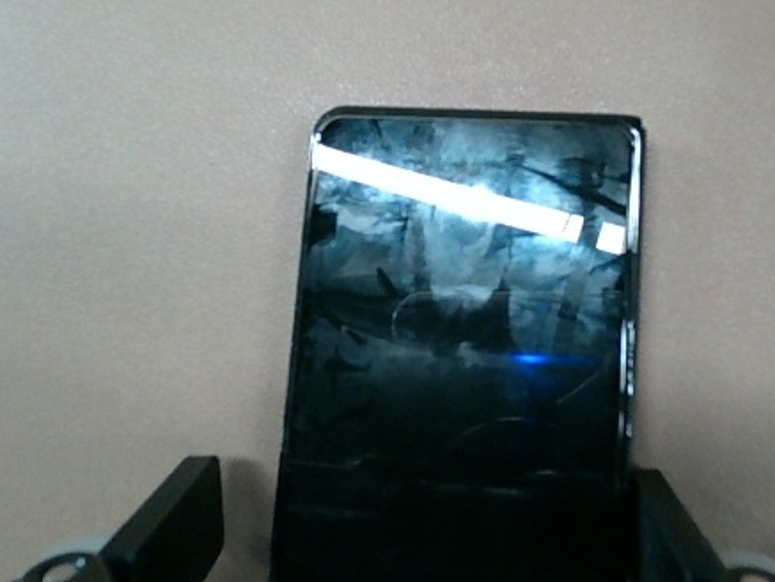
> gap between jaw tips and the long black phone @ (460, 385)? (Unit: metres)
0.038 metres
